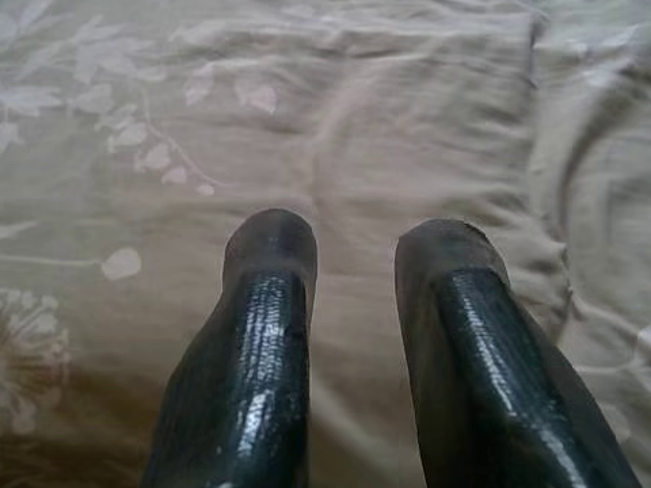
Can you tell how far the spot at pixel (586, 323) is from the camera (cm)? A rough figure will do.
~30cm.
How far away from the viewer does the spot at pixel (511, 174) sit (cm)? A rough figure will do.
~34cm.
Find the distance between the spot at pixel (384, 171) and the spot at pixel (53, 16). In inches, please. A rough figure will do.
~12in.
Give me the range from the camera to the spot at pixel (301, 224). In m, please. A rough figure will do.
~0.10m.
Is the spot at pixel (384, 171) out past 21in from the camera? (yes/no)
No.
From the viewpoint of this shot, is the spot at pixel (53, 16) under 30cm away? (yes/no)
No.
